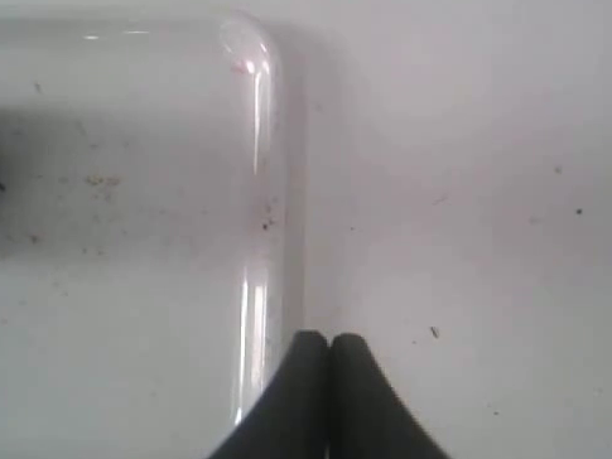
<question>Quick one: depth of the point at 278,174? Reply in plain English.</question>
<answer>In this image, the depth of the point at 278,174 is roughly 256 mm.</answer>
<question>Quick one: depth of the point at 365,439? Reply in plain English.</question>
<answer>In this image, the depth of the point at 365,439 is roughly 81 mm.</answer>
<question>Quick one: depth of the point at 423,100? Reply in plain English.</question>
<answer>In this image, the depth of the point at 423,100 is roughly 262 mm.</answer>
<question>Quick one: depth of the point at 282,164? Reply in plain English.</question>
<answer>In this image, the depth of the point at 282,164 is roughly 257 mm.</answer>
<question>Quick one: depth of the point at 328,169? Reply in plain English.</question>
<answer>In this image, the depth of the point at 328,169 is roughly 259 mm.</answer>
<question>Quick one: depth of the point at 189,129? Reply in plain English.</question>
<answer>In this image, the depth of the point at 189,129 is roughly 265 mm.</answer>
